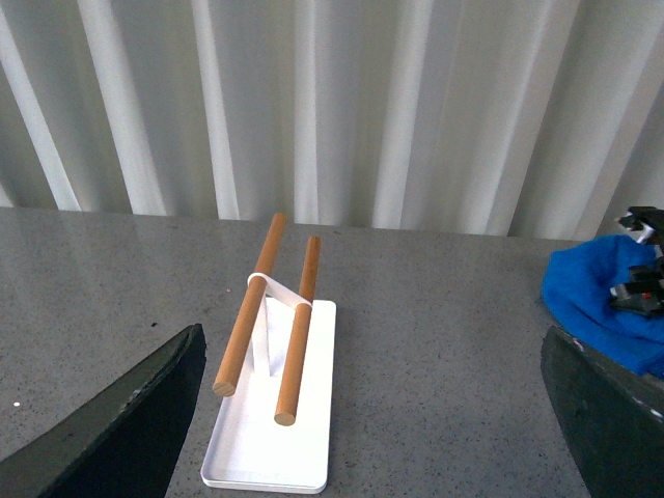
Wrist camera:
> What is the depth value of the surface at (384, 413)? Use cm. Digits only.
40.9
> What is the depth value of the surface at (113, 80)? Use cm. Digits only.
60.7
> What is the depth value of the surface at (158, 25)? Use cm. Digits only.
59.7
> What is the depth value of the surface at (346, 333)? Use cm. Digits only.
50.5
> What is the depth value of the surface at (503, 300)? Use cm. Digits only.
57.7
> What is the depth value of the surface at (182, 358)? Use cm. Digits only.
8.6
